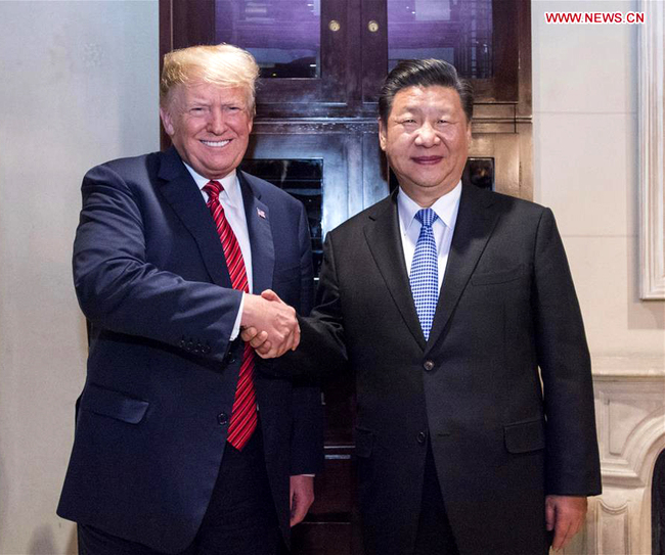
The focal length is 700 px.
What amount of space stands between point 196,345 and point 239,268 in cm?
25

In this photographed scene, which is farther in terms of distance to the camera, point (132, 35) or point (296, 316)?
point (132, 35)

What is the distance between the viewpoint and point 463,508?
1.53 m

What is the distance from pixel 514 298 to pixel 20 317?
63.7 inches

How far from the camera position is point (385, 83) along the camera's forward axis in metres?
1.86

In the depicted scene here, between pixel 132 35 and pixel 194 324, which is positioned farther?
pixel 132 35

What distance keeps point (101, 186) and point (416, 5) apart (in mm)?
1164

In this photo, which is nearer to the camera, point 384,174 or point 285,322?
point 285,322

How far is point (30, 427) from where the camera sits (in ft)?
7.60

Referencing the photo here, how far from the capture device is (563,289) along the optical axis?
162cm

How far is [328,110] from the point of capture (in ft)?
7.07

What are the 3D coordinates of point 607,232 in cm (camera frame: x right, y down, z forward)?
(89, -15, 229)

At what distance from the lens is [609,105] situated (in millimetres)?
2289

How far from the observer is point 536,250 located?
1.64 metres

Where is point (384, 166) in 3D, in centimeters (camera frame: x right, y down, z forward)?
(16, -34, 217)

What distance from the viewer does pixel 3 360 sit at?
91.7 inches

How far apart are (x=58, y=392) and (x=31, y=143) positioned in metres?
0.83

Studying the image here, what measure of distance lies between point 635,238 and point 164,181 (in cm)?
153

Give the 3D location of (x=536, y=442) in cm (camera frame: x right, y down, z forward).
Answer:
(46, 37, 158)

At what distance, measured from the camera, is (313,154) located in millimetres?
2174

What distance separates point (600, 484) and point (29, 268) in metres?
1.84
